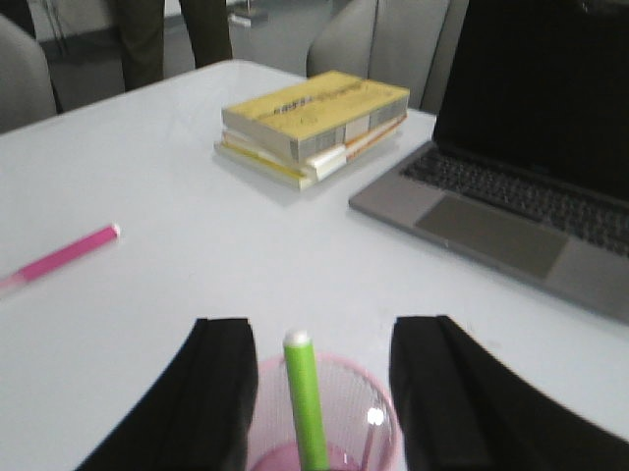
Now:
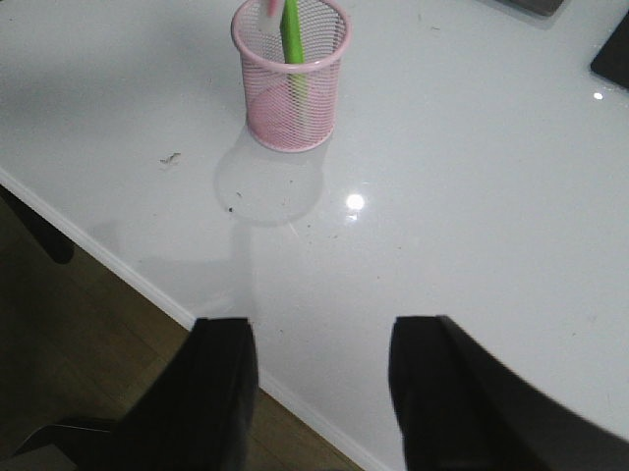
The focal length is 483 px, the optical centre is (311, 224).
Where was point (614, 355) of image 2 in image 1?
out of view
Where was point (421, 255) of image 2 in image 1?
out of view
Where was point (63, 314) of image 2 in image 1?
out of view
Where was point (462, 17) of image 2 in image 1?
[533, 335]
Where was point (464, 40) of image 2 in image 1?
[544, 373]
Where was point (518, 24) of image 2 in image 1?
[608, 345]
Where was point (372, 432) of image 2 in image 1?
out of view
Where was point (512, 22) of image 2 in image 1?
[600, 342]
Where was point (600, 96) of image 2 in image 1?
out of view
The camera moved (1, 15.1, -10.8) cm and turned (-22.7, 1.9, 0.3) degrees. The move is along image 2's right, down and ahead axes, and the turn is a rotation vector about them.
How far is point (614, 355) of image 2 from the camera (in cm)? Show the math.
Same point in image 1: out of view, so can't triangulate
Estimated depth ~ 35.0 cm
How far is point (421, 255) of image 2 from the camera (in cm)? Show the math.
Same point in image 1: out of view, so can't triangulate
Estimated depth ~ 38.3 cm
